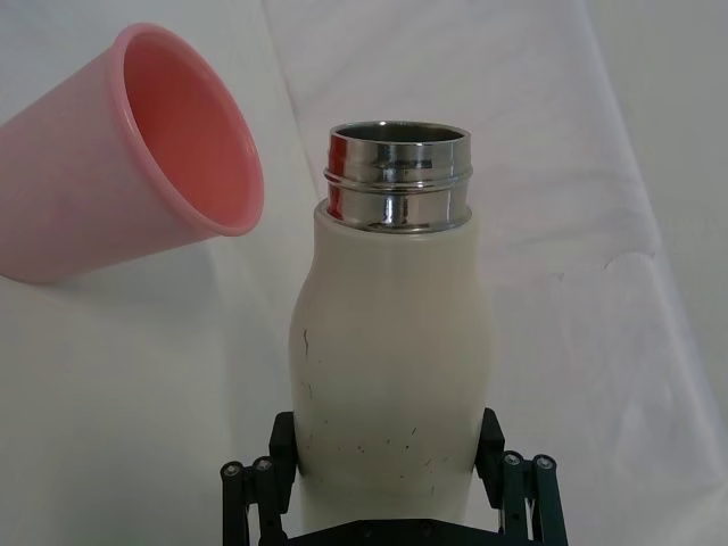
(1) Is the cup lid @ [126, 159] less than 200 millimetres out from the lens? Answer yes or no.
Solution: Yes
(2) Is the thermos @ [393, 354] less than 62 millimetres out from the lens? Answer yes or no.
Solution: No
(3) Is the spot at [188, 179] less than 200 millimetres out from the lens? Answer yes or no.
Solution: Yes
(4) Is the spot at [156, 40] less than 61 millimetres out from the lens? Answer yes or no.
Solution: No
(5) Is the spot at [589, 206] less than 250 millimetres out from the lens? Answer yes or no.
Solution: No
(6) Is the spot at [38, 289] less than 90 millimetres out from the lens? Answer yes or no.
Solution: No
